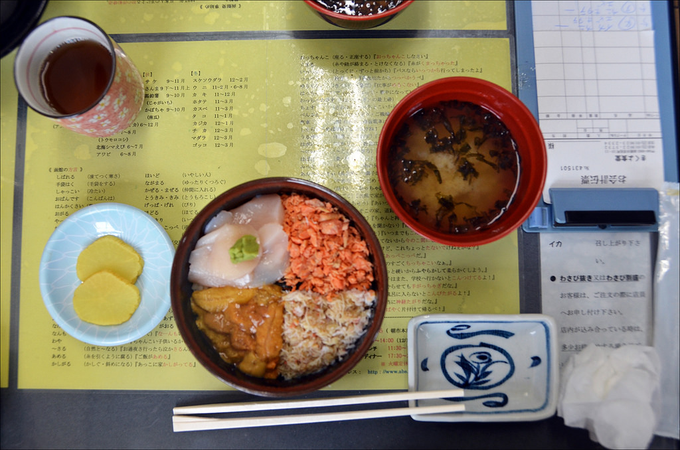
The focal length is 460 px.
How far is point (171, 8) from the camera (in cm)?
36.5
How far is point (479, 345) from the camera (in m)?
0.34
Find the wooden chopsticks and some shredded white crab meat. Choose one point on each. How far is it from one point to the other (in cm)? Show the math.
Wooden chopsticks: at (290, 419), depth ≈ 31.8 cm
Shredded white crab meat: at (321, 328), depth ≈ 29.3 cm
Gap across the image ≈ 7.3 cm
Depth gap = 31.8 - 29.3 = 2.5 cm
Total distance = sqrt(gap across the image^2 + depth gap^2) = sqrt(7.3^2 + 2.5^2) = 7.7 cm
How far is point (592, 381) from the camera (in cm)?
33.5
